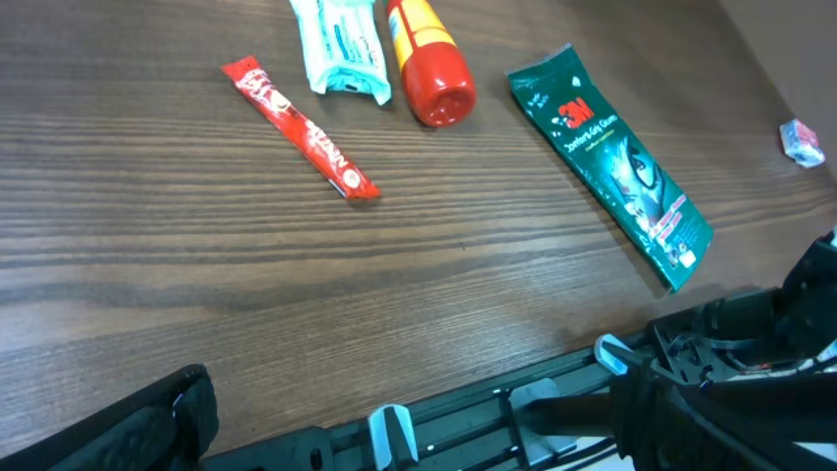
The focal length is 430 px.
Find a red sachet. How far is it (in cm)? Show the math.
Pixel: (338, 169)
Edge pixels: (236, 63), (364, 198)
Apparent size = √((364 - 236)² + (198 - 63)²) = 186 px
True size ≈ 14.7 cm
Depth = focal length × true size / apparent size = 430 × 14.7 / 186 = 34.0 cm
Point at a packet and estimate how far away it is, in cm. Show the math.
Pixel: (597, 144)
Edge pixels: (536, 63), (694, 269)
Apparent size = √((694 - 536)² + (269 - 63)²) = 260 px
True size ≈ 28.7 cm
Depth = focal length × true size / apparent size = 430 × 28.7 / 260 = 47.5 cm
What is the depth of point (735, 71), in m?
0.737
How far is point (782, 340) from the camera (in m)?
0.352
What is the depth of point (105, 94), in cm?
29.6
